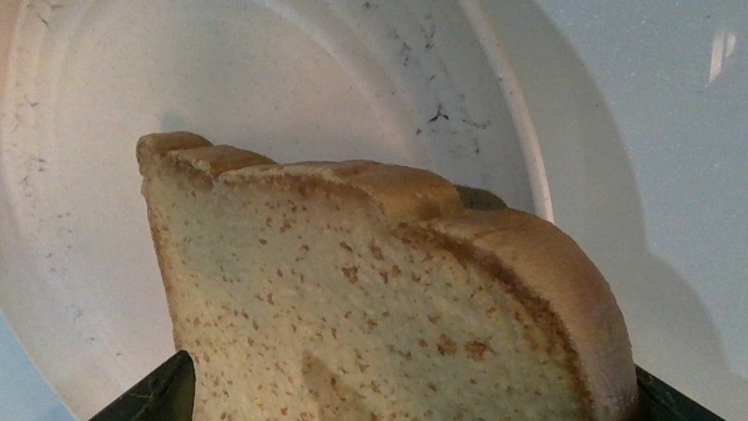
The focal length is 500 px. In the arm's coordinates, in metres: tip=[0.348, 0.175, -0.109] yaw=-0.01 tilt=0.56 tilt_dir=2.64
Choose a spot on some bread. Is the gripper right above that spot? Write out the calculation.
Bread: at (384, 332)
Where the gripper would land: (399, 370)
Gap right in the picture ≈ -0.004 m
Gap up in the picture ≈ 0.007 m
Picture right, in the arm's axes = (cos(yaw), sin(yaw)) = (cos(-0.01), sin(-0.01)) = (1.000, -0.010)
Picture up, in the arm's axes = (-sin(yaw), cos(yaw)) = (0.010, 1.000)
Move = gap right · picture right + gap up · picture up = -0.004 · (1.000, -0.010) + 0.007 · (0.010, 1.000) = (-0.004, 0.007) m
Goal = tip + move = (0.348, 0.175) + (-0.004, 0.007) = (0.344, 0.182) m
Length of the move = √((-0.004)² + 0.007²) = 0.008 m
Lined up (within 0.02 m)? 0.008 < 0.02, so yes
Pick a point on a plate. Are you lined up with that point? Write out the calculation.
Plate: at (272, 79)
Where the gripper would land: (399, 370)
Gap right in the picture ≈ -0.059 m
Gap up in the picture ≈ 0.059 m
Picture right, in the arm's axes = (cos(yaw), sin(yaw)) = (cos(-0.01), sin(-0.01)) = (1.000, -0.010)
Picture up, in the arm's axes = (-sin(yaw), cos(yaw)) = (0.010, 1.000)
Move = gap right · picture right + gap up · picture up = -0.059 · (1.000, -0.010) + 0.059 · (0.010, 1.000) = (-0.058, 0.060) m
Goal = tip + move = (0.348, 0.175) + (-0.058, 0.060) = (0.290, 0.235) m
Length of the move = √((-0.058)² + 0.060²) = 0.083 m
Lined up (within 0.02 m)? 0.083 ≥ 0.02, so no
